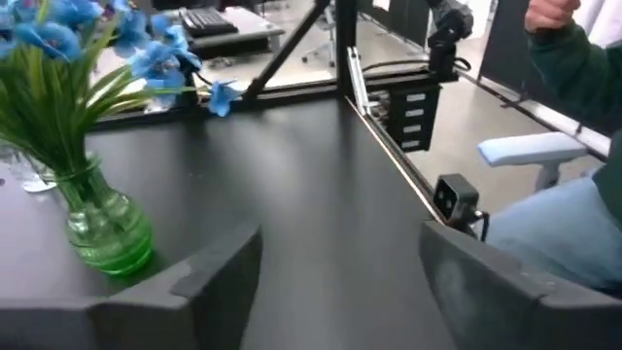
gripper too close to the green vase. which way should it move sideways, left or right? right
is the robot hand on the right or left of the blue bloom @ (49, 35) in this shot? right
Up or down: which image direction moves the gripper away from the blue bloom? down
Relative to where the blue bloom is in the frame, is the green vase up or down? down
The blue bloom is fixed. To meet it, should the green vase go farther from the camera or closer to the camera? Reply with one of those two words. closer
